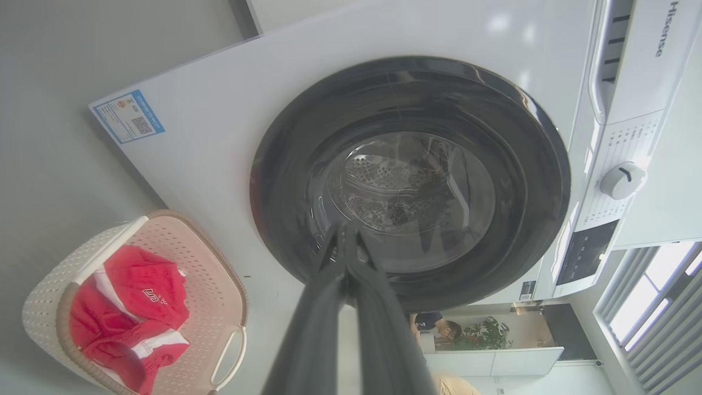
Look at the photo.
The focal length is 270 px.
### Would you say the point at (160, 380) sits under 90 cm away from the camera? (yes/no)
Yes

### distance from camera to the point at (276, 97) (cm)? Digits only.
36.0

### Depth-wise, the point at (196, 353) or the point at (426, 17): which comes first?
point at (426, 17)

